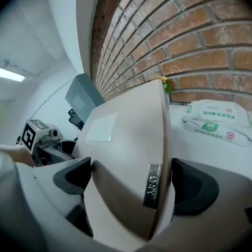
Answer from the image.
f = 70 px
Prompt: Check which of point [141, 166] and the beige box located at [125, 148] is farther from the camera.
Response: The beige box located at [125, 148], by depth.

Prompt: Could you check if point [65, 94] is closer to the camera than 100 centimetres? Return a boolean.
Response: false

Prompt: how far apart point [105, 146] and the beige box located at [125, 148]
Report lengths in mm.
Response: They're about 37 millimetres apart.

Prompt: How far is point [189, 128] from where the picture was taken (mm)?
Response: It's roughly 162 millimetres from the lens.

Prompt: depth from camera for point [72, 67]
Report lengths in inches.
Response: Around 75.0 inches.

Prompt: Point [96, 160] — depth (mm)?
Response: It's roughly 112 millimetres from the lens.

